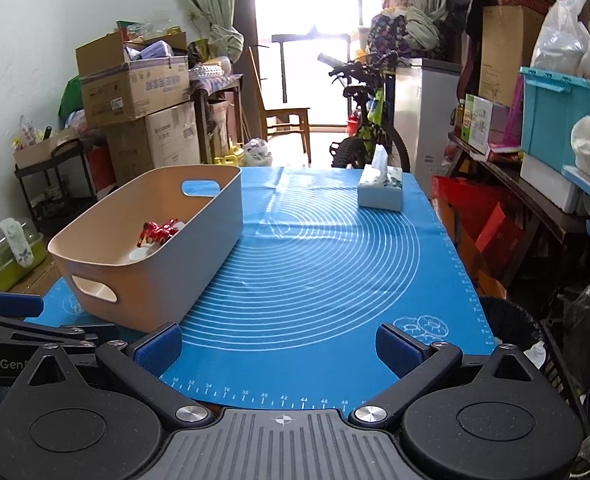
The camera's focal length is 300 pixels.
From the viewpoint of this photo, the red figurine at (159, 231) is 39.0 centimeters away.
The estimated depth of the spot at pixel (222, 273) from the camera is 43.6 centimeters.
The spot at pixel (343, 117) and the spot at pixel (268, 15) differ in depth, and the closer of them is the spot at pixel (268, 15).
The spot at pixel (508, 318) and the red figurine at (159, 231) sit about 76.2 centimeters from each other.
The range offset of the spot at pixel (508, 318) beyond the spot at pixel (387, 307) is 22.3 centimeters.
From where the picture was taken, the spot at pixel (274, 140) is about 282.2 centimeters away.
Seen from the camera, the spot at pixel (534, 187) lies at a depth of 70.6 centimeters.
